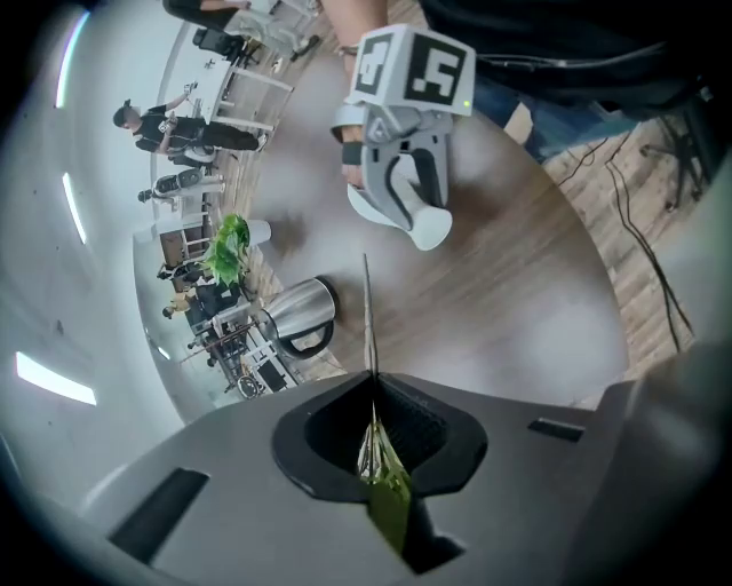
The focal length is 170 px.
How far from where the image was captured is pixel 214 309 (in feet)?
6.855

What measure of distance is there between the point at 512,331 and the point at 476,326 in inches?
2.91

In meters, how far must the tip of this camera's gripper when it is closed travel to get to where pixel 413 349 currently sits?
0.338

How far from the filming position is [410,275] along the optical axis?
363 mm

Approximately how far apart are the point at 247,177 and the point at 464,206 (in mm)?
2922

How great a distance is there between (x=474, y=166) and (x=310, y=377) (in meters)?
3.042

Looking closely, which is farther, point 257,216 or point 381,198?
point 257,216

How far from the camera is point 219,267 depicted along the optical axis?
0.436 m

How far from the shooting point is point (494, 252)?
10.25 inches

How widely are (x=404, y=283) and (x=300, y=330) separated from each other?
279 mm

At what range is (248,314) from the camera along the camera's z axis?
314.8cm

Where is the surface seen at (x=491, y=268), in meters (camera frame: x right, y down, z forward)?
(0.216, -0.042, 0.271)

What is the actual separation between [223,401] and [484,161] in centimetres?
485.5

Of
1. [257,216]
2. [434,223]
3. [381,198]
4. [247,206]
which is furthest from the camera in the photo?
[247,206]

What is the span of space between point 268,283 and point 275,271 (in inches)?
77.06

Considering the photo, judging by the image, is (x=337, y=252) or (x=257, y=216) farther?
(x=257, y=216)

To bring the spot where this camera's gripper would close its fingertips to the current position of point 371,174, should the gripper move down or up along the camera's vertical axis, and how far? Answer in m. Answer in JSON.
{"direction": "up", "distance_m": 0.173}

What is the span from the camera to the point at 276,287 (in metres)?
2.208

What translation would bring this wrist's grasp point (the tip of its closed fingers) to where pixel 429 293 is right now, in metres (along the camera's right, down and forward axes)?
(0.116, -0.050, 0.242)

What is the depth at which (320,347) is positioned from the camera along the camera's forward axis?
1.551ft

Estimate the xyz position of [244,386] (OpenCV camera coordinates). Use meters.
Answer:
(-1.644, 1.233, 1.794)

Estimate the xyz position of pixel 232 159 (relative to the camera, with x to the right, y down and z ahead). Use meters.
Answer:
(-2.320, -2.236, 2.017)

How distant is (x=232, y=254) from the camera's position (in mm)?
467

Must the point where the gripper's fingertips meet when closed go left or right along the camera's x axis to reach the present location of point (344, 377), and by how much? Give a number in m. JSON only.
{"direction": "left", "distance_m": 0.024}

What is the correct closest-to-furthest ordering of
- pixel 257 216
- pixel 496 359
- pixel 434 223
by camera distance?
pixel 434 223
pixel 496 359
pixel 257 216

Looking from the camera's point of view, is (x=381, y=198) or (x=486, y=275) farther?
(x=486, y=275)

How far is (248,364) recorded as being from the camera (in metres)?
1.889
